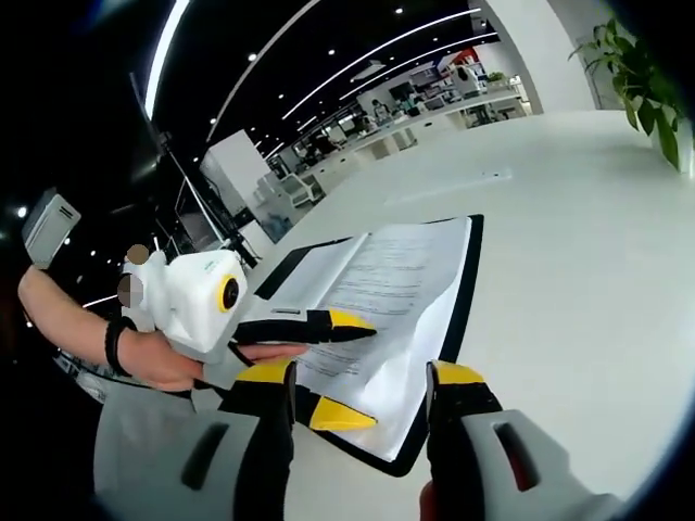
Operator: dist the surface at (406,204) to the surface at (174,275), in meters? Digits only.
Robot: 0.421
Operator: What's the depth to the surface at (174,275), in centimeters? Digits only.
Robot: 11.4
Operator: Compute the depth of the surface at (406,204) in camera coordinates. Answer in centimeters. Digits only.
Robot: 44.8
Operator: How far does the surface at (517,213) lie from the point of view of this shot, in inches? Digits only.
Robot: 9.7
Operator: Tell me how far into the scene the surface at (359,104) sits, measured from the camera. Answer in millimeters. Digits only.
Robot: 4741
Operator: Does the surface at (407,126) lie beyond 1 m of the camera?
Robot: Yes
